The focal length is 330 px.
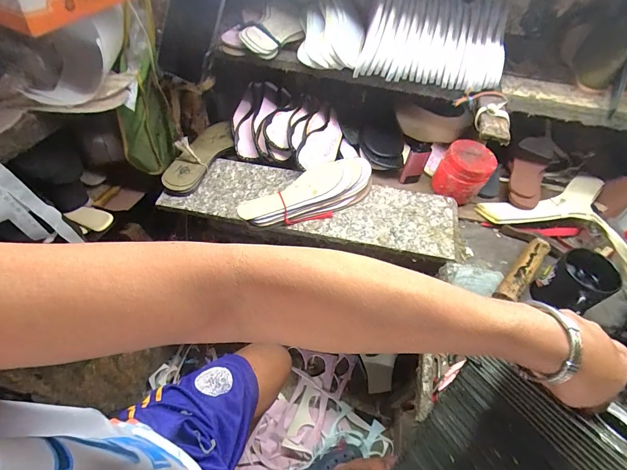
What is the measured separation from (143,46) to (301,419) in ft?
3.272

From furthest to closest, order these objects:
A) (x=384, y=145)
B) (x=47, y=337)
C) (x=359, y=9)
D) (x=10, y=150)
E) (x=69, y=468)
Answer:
(x=384, y=145), (x=359, y=9), (x=10, y=150), (x=69, y=468), (x=47, y=337)

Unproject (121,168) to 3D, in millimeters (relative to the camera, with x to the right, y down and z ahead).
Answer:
(-459, -159, 777)

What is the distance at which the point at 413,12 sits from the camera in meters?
0.611

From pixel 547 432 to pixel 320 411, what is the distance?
0.812 metres

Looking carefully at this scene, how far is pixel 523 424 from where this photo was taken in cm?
29.0

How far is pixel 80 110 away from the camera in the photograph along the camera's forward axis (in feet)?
1.831

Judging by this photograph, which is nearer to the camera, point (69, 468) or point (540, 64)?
point (69, 468)

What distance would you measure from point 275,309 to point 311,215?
0.401 meters

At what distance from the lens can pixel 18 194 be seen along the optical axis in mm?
517

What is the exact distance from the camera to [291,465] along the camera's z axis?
2.940 feet

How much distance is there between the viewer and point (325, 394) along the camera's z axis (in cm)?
101.8

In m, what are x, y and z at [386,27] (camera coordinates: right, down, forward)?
(0.130, -0.371, 0.582)

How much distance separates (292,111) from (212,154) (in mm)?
199

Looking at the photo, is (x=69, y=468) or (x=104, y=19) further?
(x=104, y=19)

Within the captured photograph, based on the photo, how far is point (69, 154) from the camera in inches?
25.40

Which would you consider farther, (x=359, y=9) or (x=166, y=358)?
(x=166, y=358)

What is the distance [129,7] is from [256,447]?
1.066m

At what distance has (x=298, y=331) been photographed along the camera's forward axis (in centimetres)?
23.8

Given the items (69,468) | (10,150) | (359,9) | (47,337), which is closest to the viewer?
(47,337)

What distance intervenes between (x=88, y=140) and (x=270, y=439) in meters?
0.910

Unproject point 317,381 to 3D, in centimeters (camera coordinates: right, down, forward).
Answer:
(1.5, 47.4, 105.4)

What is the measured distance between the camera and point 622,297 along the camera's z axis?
1.882ft
